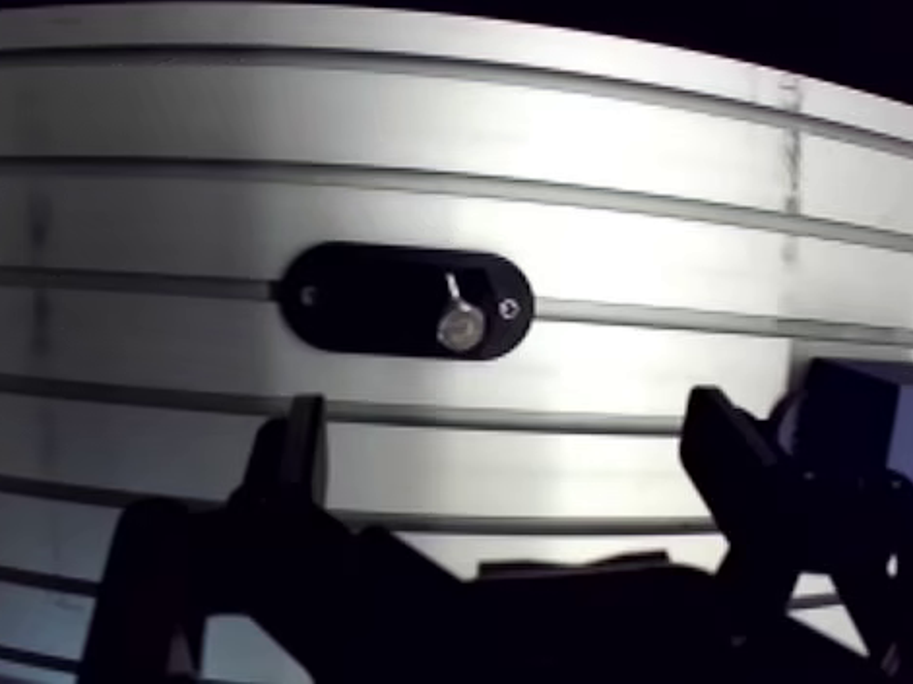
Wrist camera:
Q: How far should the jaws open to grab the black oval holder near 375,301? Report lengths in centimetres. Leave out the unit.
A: 4.4
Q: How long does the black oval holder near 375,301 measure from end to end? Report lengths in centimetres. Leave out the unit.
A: 10.9
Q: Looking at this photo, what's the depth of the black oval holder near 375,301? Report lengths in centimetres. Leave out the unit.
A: 30.1
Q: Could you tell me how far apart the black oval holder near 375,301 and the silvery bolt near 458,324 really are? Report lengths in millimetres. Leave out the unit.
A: 49
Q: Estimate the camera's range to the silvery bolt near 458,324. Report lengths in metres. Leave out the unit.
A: 0.263
